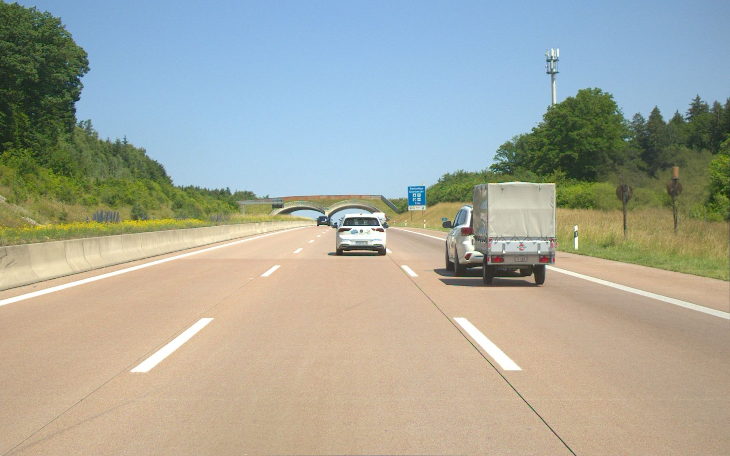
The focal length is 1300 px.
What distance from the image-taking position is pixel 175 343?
1487 centimetres

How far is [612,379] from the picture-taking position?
39.3 ft

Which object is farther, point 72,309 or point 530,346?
point 72,309

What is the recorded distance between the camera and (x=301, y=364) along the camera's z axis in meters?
13.0

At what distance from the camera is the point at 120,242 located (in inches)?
1454

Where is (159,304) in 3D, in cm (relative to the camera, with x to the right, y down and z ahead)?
(-329, 130, 2108)

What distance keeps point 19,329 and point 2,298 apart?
5991 mm

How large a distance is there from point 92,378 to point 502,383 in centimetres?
370

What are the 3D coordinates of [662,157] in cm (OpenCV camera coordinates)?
(1186, -260, 5158)

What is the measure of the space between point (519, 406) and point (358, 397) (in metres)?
1.32

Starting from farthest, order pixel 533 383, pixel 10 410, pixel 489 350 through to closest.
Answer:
pixel 489 350
pixel 533 383
pixel 10 410

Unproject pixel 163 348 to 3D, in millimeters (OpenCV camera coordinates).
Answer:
(-2187, 1370, 14323)

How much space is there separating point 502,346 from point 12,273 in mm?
13481

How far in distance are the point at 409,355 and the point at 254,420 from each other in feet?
14.7

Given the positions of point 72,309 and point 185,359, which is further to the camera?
point 72,309

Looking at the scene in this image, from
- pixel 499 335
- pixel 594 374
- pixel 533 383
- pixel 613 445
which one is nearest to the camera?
pixel 613 445

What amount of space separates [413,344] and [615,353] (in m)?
2.31

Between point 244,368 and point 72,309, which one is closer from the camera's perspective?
point 244,368

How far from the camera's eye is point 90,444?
854 centimetres

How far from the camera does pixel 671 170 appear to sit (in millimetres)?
51541

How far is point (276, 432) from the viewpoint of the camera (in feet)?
29.5

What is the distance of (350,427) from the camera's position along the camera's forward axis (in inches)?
365

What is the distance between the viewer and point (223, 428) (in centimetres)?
916
